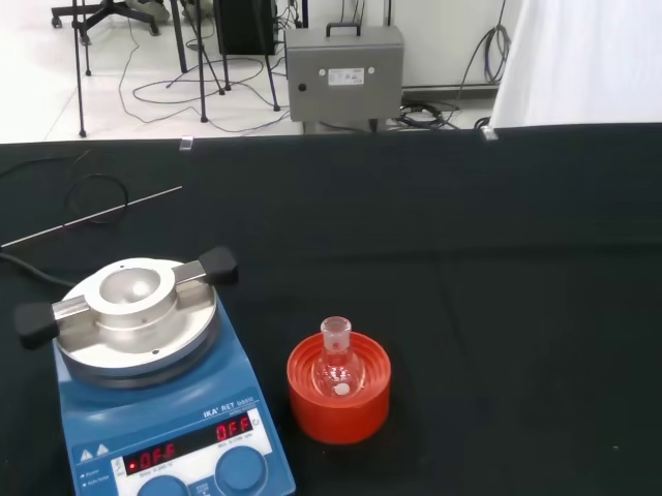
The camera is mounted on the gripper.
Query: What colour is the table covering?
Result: Black
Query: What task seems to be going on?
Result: Chemistry lab setup
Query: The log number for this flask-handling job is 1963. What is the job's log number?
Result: 1963
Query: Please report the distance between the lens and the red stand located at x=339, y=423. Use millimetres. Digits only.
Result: 548
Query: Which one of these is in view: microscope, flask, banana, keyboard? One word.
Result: Flask
